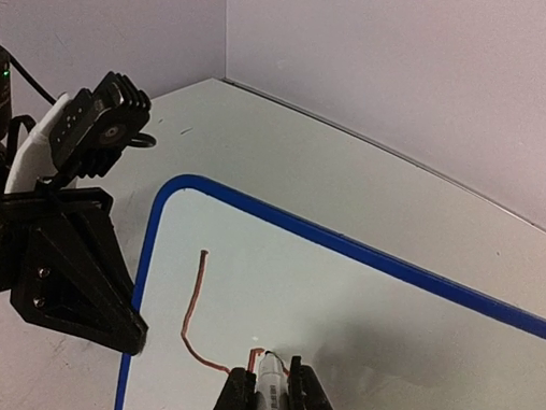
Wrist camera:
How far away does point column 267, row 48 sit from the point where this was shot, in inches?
Approximately 27.7 inches.
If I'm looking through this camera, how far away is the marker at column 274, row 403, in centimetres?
I'd estimate 7.8 centimetres.
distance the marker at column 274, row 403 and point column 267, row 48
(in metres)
Around 0.723 metres.
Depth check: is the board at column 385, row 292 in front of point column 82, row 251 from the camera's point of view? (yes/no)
yes
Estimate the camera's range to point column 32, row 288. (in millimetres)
The depth is 164 millimetres.
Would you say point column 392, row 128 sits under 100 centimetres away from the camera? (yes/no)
yes
